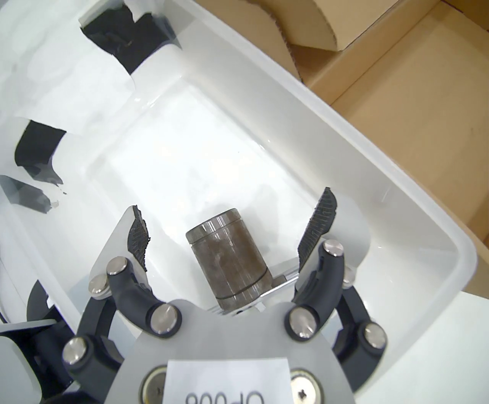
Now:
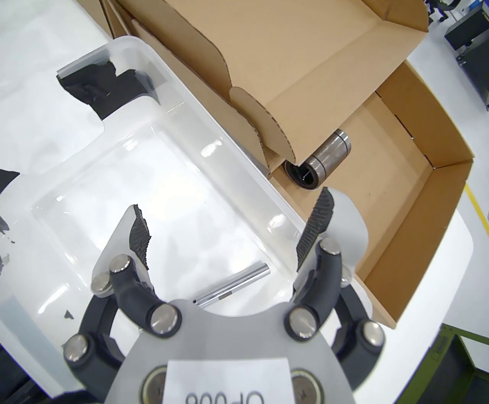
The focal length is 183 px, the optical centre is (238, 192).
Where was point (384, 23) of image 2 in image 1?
out of view
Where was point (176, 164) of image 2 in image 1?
[207, 116]
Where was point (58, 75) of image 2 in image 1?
[80, 25]
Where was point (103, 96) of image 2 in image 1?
[125, 45]
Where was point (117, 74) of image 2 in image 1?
[134, 19]
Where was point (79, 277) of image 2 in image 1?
hidden
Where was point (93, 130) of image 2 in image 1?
[130, 95]
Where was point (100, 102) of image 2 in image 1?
[124, 52]
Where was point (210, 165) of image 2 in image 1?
[241, 111]
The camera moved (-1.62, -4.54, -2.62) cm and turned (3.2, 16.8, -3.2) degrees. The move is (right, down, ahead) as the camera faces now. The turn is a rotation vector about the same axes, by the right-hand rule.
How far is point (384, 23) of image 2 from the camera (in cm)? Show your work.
Match in image 1: out of view, so can't triangulate
Depth ≈ 23.6 cm
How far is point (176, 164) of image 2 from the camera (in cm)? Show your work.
Match in image 1: (207, 116)
Lens distortion: small
Without the rotation = (207, 116) rotated by (-3.2, -16.8, 3.2) degrees = (153, 118)
Disparity in y = 118 - 164 = -46 px
Pixels from centre = 118 - 192 = -74 px
Depth = (focal length * move down - pixels from centre * move ahead) / disparity = (183 * (-4.54) - (-74) * (-2.62)) / (-46) = (-830.82 - 193.88) / (-46) = -1024.7 / (-46) = 22.3 cm
